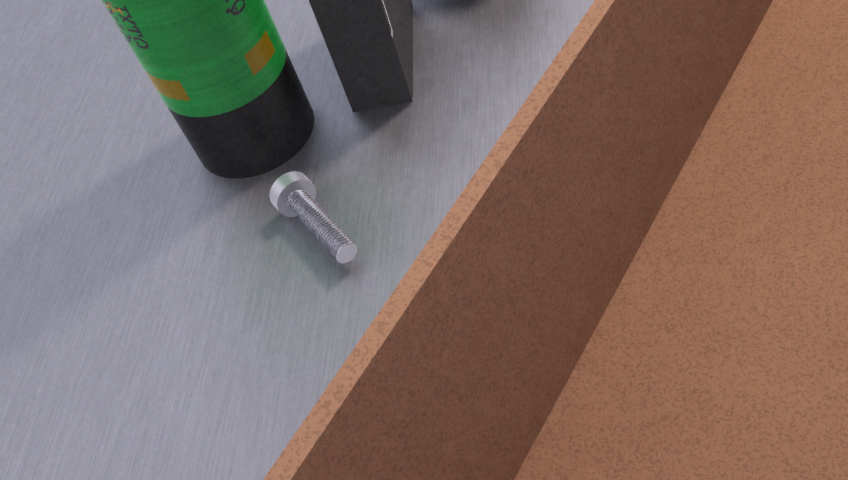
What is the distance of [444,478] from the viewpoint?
22.9 centimetres

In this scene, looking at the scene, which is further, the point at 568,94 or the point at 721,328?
the point at 721,328

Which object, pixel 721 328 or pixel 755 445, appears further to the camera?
pixel 721 328

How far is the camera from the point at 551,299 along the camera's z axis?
0.850 feet

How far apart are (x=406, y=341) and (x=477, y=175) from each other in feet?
0.143

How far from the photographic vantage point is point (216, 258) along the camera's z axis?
1.230 ft

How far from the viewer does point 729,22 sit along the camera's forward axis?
33.9cm

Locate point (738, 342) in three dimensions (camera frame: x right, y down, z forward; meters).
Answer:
(0.106, 0.035, 0.290)

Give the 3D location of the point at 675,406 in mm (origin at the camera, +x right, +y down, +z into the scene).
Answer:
(82, 54, 281)

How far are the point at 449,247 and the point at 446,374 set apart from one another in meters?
0.036

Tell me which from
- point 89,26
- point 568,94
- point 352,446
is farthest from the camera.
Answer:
point 89,26

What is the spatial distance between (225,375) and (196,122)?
0.115m

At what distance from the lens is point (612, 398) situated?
0.288 m

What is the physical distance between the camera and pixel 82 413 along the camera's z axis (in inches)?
13.34

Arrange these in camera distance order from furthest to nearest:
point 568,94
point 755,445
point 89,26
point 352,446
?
point 89,26, point 755,445, point 568,94, point 352,446

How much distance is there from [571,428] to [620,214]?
0.074m

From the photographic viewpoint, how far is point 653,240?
1.064ft

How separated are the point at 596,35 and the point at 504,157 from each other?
0.050 metres

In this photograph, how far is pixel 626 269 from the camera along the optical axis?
1.042 ft

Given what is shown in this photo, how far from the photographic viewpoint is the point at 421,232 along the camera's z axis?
35.7 cm

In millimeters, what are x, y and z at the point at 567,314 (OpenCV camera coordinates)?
(46, 24, 276)

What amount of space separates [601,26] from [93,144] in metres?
0.307

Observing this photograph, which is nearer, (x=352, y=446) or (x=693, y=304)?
(x=352, y=446)
